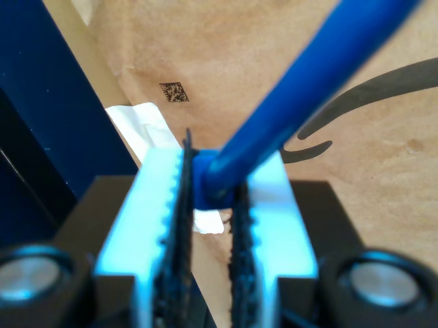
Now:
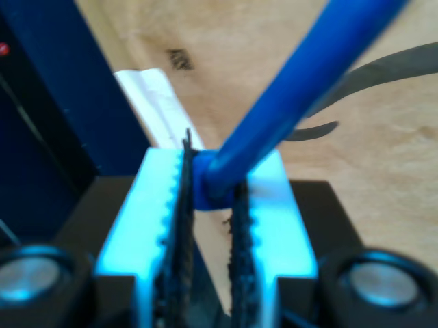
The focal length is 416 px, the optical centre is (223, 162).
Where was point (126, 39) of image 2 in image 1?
[119, 75]
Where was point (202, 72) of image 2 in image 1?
[197, 103]
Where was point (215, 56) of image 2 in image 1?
[211, 86]
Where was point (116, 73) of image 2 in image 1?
[107, 109]
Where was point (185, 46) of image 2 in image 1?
[181, 78]
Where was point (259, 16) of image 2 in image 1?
[255, 46]
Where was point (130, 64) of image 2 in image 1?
[122, 100]
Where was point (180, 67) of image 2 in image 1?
[174, 99]
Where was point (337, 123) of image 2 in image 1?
[330, 142]
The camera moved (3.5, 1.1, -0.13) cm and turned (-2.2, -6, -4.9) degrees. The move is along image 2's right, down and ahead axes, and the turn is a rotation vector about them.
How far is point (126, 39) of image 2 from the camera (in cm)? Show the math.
Match in image 1: (119, 75)
Lens distortion: small
Corrected for the turn = (119, 75) rotated by (2.2, 6, 4.9) degrees = (172, 53)
Disparity in x = 172 − 126 = 46 px
Pixels from centre = 172 − 223 = -51 px
Depth = (focal length × move right − pixels from centre × move ahead) / disparity = (416 × 3.5 − (-51) × (-0.13)) / 46 = (1456 − 6.63) / 46 = 1449.37 / 46 = 31.5 cm
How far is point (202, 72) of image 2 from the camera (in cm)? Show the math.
Match in image 1: (197, 103)
Lens distortion: small
Corrected for the turn = (197, 103) rotated by (2.2, 6, 4.9) degrees = (246, 86)
Disparity in x = 246 − 202 = 44 px
Pixels from centre = 246 − 223 = 23 px
Depth = (focal length × move right − pixels from centre × move ahead) / disparity = (416 × 3.5 − 23 × (-0.13)) / 44 = (1456 − (-2.99)) / 44 = 1458.99 / 44 = 33.2 cm
